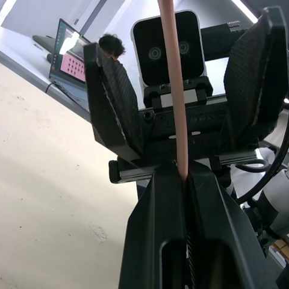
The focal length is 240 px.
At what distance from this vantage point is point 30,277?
0.635 feet

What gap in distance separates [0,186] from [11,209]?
33mm

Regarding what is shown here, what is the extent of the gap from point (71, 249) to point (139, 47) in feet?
0.663

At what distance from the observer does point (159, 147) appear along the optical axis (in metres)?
0.126

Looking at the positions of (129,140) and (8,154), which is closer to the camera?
(129,140)

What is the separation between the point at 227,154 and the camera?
0.378 feet

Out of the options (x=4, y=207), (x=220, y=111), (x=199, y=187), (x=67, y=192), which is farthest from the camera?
(x=67, y=192)

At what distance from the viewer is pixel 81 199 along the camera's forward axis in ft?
1.074

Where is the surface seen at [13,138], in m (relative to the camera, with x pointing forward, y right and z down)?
(0.344, -0.183, -0.008)

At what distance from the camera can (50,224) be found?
254 millimetres

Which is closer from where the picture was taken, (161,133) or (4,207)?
(161,133)

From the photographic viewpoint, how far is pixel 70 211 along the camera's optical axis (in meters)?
0.292

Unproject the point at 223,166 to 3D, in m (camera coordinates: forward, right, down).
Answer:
(0.118, 0.040, 0.011)

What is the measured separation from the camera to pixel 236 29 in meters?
0.151

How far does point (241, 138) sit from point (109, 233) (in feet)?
0.822

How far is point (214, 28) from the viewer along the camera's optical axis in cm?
15.4

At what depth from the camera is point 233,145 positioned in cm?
11.1

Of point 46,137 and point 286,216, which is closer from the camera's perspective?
point 286,216

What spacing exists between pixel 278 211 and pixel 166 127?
222mm

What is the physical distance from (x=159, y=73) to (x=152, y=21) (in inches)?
1.27

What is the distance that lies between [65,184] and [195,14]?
10.66 inches

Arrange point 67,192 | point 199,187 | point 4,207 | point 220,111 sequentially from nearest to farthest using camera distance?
point 199,187 < point 220,111 < point 4,207 < point 67,192

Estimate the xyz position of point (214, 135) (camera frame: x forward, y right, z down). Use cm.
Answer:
(11.9, 3.5, -0.4)
